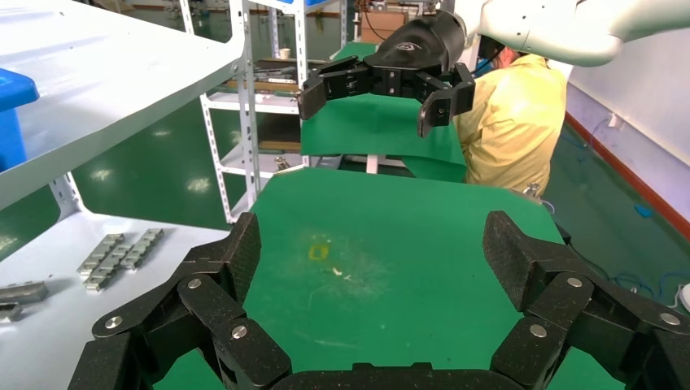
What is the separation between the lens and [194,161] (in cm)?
247.3

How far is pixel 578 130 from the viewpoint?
10.975 feet

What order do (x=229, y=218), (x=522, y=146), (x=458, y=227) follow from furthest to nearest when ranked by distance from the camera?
1. (x=229, y=218)
2. (x=522, y=146)
3. (x=458, y=227)

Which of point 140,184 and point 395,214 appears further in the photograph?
point 140,184

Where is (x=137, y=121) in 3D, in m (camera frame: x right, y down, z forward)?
(-0.210, -0.079, 0.353)

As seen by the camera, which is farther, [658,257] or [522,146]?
[658,257]

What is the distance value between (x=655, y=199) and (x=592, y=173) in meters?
0.47

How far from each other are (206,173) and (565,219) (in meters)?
2.39

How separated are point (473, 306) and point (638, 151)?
2.95 meters

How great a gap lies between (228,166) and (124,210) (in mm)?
803

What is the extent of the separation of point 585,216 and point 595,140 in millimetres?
1171

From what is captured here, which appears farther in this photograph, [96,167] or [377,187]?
[96,167]

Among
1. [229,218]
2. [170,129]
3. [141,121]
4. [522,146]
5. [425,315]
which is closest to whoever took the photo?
[141,121]

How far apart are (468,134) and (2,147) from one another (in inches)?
56.67

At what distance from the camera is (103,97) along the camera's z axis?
0.41 m

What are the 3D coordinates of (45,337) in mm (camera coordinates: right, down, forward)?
(-463, 214, 541)

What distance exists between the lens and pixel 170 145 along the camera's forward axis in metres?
2.67

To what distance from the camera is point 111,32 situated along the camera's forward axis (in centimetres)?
55.2

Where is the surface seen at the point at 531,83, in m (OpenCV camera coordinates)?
(0.678, -0.425, 1.284)

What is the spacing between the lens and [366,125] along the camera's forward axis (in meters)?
1.36

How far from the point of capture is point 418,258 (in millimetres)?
593

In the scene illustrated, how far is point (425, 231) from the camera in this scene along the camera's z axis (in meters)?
0.65

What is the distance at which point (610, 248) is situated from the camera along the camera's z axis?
2072mm
